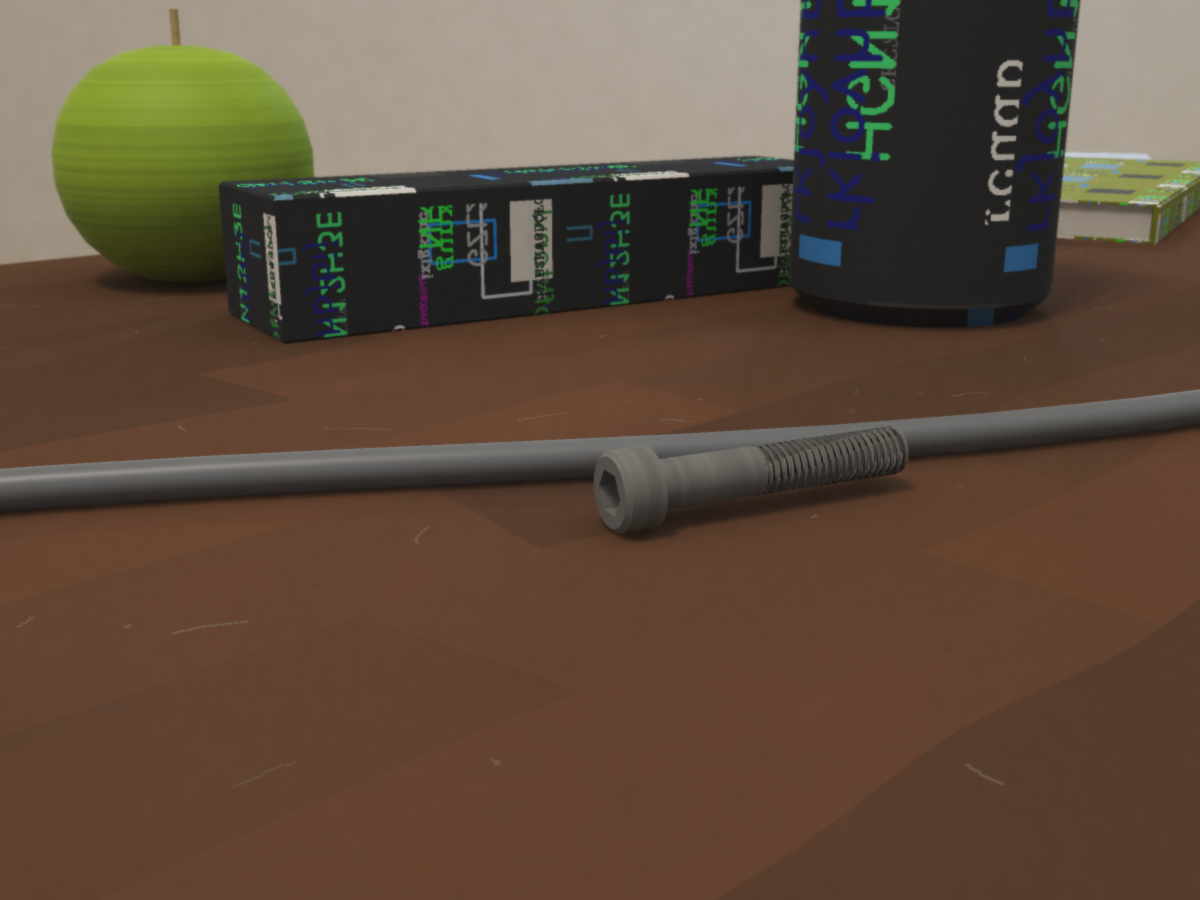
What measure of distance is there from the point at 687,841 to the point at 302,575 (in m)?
0.08

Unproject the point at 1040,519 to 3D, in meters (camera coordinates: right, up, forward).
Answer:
(0.067, -0.011, 0.203)

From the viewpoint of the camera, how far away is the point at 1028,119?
326mm

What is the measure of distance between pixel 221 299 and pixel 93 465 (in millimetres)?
183

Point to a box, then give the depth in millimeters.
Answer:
(499,242), 346 millimeters

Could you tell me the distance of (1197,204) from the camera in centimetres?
59.7

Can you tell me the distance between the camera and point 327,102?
2.89m

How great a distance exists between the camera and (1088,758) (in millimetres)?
134

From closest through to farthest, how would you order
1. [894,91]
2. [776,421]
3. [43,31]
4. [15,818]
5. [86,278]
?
[15,818] < [776,421] < [894,91] < [86,278] < [43,31]

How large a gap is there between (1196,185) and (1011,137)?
0.31 metres

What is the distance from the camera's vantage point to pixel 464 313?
346mm

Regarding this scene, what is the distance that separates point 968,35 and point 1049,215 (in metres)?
0.05

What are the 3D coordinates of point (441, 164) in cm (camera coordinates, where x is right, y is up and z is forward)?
(-34.3, 61.9, 287.3)

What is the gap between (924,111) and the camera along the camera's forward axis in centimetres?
32.3

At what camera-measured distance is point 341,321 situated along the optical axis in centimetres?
32.8

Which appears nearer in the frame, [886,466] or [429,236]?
[886,466]

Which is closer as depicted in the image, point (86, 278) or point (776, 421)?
point (776, 421)

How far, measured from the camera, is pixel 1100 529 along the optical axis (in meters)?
0.20
